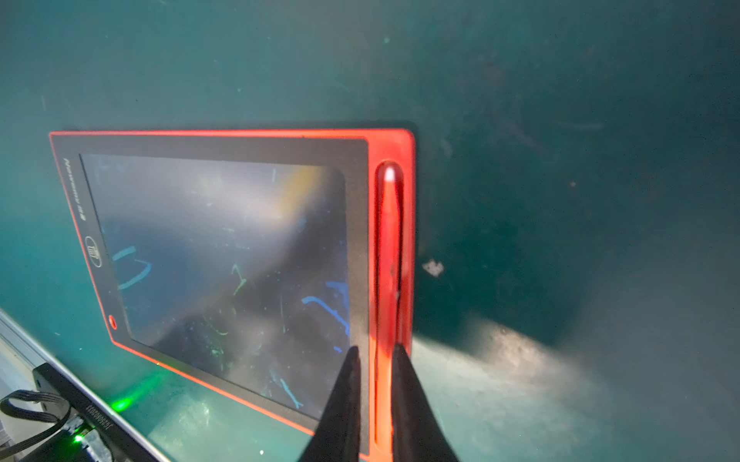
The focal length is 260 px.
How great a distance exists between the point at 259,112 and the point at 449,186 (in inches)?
3.08

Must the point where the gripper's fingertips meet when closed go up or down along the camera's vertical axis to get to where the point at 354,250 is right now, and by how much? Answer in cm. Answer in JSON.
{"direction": "up", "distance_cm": 3.9}

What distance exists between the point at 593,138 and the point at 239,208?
128mm

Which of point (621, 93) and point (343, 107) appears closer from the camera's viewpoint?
point (621, 93)

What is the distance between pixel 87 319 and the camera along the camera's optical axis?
205mm

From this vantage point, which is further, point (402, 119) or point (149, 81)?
point (149, 81)

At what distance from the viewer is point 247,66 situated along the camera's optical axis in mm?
100

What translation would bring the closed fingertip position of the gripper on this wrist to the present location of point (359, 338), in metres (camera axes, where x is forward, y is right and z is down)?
(0.016, -0.010, -0.003)

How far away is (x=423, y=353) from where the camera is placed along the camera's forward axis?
0.344ft

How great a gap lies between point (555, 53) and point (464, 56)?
0.023 meters

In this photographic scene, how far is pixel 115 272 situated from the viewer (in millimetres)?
169

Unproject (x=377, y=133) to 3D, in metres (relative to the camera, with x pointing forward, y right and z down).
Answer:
(0.086, 0.003, -0.026)

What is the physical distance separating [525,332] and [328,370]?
0.086 metres

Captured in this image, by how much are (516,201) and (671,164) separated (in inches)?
1.40

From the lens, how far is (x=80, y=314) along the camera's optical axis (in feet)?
0.684

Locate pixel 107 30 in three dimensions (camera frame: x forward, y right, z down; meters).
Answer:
(0.121, -0.124, -0.082)

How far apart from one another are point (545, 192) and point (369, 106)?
0.060m

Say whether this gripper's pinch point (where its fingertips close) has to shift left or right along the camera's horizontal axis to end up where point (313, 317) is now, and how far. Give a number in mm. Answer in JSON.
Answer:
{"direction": "left", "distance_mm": 31}

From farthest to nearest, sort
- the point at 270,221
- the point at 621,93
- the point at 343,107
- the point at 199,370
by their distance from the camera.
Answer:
the point at 199,370 > the point at 270,221 > the point at 343,107 > the point at 621,93

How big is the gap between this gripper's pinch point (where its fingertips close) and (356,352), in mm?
13

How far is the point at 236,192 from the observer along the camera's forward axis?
0.375 feet

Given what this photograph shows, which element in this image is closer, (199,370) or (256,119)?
(256,119)

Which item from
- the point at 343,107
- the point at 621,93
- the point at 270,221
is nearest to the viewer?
the point at 621,93

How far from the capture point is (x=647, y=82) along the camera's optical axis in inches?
2.50

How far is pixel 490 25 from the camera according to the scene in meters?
0.072

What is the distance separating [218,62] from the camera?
10.4 centimetres

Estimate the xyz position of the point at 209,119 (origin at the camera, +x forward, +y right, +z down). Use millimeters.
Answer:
(112, -70, -40)
